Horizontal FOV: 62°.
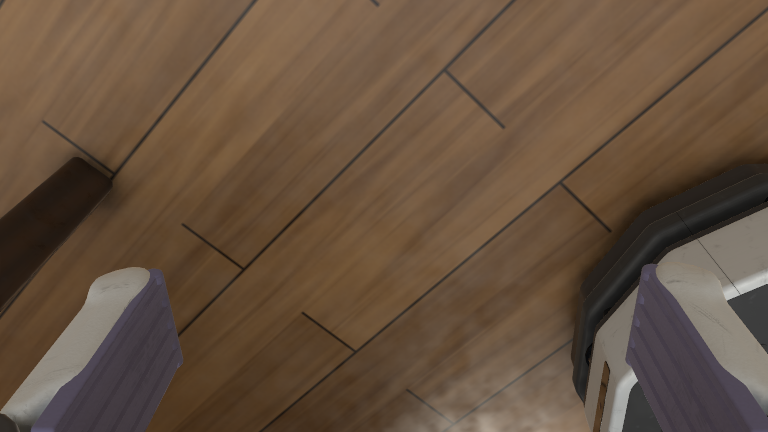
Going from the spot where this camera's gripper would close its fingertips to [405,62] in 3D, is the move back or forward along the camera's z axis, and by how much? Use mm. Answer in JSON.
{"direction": "forward", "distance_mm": 715}

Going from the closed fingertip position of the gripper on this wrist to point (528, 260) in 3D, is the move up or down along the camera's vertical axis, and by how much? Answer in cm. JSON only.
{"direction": "down", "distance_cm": 4.9}

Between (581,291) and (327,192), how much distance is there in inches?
16.16

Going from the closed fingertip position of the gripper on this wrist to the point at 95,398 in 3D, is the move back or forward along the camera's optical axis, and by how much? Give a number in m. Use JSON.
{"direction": "back", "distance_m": 0.032}

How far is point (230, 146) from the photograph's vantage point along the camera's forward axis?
36.02 inches

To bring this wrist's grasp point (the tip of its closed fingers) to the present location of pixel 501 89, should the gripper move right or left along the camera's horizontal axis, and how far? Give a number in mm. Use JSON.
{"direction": "right", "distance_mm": 156}

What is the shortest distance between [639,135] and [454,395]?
54.4 cm

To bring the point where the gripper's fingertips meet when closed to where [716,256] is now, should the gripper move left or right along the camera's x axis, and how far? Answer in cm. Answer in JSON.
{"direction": "right", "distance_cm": 38.9}

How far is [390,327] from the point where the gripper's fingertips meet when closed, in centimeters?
94.0

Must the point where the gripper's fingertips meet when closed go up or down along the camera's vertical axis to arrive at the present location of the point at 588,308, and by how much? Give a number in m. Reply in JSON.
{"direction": "down", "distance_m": 0.111}

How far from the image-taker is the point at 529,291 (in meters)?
1.018

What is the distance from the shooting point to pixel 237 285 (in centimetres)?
102.9

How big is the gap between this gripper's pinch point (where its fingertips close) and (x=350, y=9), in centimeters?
74.4

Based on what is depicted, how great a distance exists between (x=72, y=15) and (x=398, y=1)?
1.402 feet

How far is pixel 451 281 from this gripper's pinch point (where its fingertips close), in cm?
88.9

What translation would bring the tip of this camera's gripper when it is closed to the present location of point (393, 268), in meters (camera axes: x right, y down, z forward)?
(0.012, 0.063, 0.870)

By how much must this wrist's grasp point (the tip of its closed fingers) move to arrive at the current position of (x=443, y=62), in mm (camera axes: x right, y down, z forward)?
(76, -225, 714)

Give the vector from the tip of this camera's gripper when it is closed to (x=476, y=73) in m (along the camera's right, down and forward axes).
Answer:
(0.121, -0.212, 0.719)

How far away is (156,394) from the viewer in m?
0.126

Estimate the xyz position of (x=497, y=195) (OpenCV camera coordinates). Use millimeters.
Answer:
(167, -30, 939)
